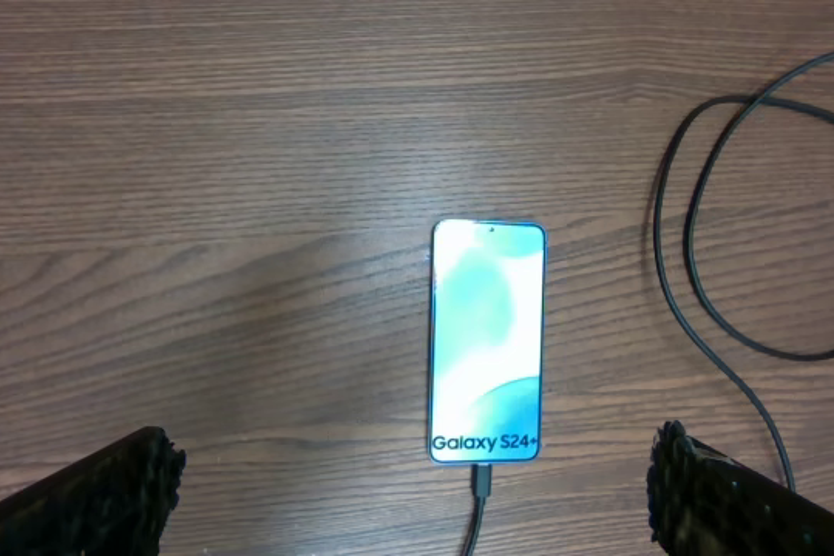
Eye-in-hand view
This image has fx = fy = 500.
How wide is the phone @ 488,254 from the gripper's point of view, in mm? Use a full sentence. The breadth of the phone @ 488,254 is about 73 mm.
